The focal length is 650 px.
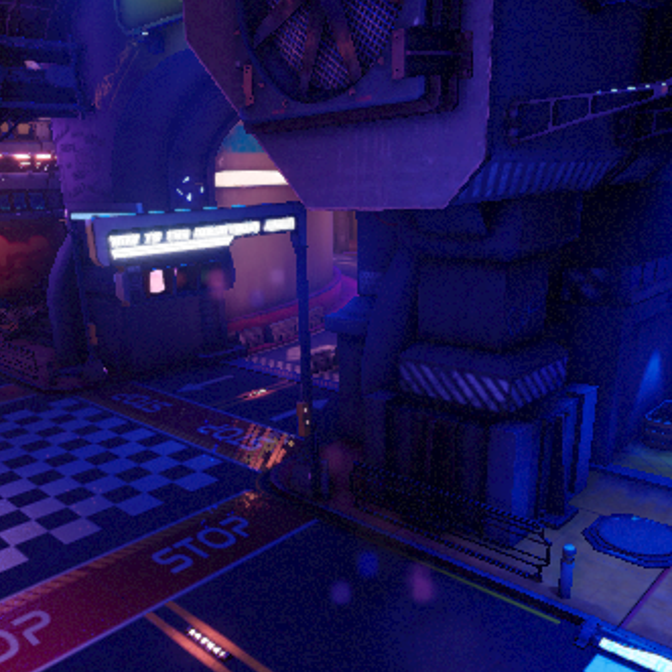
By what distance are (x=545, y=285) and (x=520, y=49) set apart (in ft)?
19.0

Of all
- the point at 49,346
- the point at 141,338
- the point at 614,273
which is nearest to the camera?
the point at 614,273

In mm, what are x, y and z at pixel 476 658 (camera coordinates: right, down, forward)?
(2411, 5594, 10745)

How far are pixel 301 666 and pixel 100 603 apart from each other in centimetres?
456

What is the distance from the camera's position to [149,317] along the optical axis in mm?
28744

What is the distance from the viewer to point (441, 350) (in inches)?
592

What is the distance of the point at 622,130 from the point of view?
1390 cm

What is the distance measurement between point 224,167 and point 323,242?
12065mm

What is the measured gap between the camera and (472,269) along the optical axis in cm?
1426

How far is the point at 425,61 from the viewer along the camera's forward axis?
10.1 meters

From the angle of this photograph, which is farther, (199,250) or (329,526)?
(329,526)

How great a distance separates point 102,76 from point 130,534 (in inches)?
746

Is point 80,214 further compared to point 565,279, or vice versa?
point 80,214

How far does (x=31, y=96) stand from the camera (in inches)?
1014

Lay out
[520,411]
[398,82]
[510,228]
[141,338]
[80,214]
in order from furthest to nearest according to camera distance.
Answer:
[141,338] > [80,214] > [520,411] > [510,228] > [398,82]

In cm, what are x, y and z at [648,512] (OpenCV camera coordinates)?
(733, 423, 1527)

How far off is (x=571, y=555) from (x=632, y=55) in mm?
9860

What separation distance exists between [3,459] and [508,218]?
16522 millimetres

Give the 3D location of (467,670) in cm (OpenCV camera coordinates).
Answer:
(222, 567, 1046)

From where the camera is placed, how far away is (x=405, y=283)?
56.1 ft

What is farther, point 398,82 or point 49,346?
point 49,346

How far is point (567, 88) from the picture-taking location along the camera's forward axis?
1210cm

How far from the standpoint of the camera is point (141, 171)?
92.5 ft
